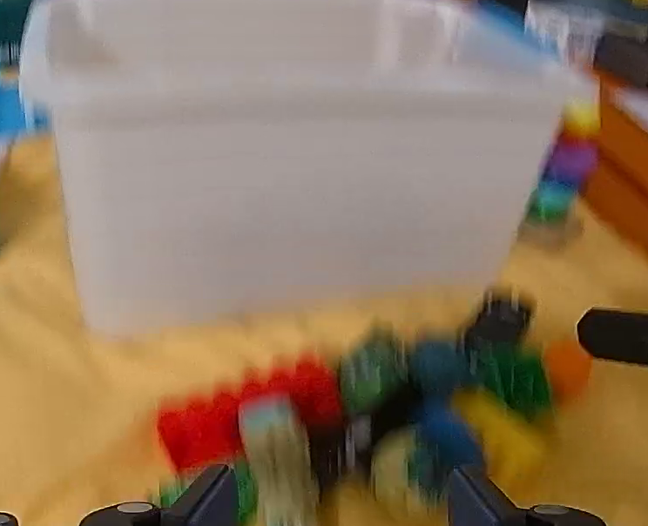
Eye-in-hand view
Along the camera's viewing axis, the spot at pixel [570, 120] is 406 mm out.
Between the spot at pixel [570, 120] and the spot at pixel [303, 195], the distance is 217 mm.
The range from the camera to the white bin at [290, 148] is 273 mm.
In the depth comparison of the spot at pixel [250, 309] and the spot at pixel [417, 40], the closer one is the spot at pixel [250, 309].
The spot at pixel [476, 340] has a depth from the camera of 331 mm.
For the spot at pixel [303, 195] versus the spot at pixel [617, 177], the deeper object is the spot at pixel [617, 177].
